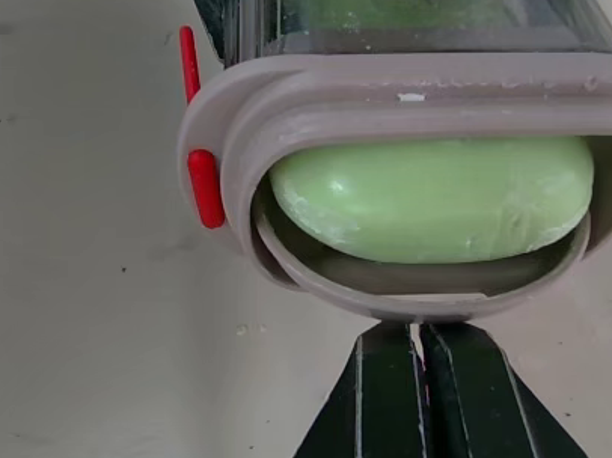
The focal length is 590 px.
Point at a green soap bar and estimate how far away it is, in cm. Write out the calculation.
Pixel: (436, 201)
Endpoints: (280, 206), (589, 197)
Apparent size = sqrt((589 - 280)^2 + (206 - 197)^2) = 309 px
Real size: about 4.0 cm
Depth = focal length * real size / apparent size = 590 * 4.0 / 309 = 7.6 cm
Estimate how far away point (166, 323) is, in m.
0.121
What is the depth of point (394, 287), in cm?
8.3
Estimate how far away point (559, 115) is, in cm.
7.1
